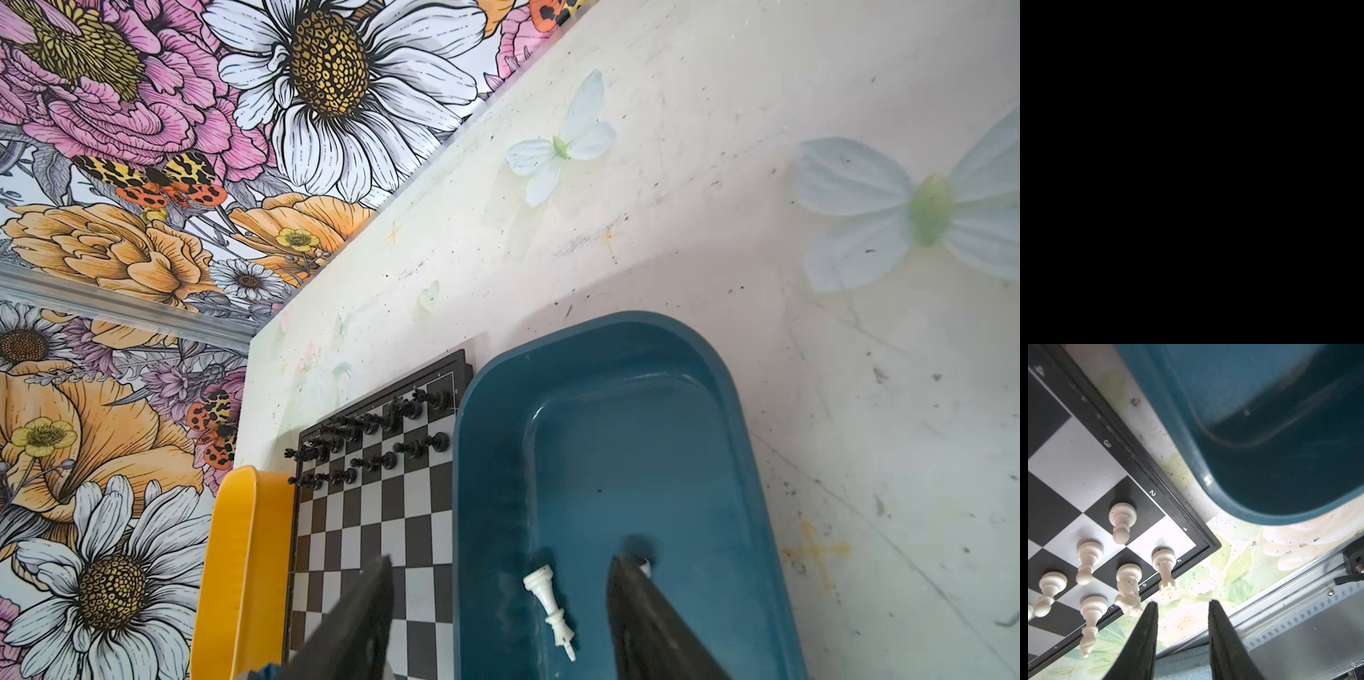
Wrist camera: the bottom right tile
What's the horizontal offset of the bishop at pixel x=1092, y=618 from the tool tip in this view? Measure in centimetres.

left 6.7 centimetres

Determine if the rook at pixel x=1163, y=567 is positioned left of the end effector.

yes

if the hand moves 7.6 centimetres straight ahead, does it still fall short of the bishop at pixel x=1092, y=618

no

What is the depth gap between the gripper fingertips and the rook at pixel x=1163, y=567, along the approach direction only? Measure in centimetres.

3.8 centimetres

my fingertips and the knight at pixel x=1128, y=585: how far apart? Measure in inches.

2.0 inches

